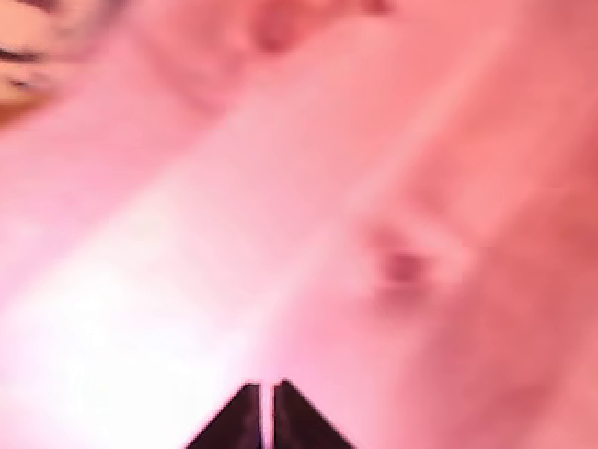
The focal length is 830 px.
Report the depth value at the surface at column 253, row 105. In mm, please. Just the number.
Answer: 266
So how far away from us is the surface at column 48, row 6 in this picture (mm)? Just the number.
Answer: 184
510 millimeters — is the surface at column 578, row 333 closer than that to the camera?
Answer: yep
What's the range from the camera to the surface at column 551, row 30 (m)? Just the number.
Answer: 0.339
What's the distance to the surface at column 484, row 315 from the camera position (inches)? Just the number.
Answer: 10.9
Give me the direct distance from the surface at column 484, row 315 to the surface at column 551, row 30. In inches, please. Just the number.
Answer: 5.1
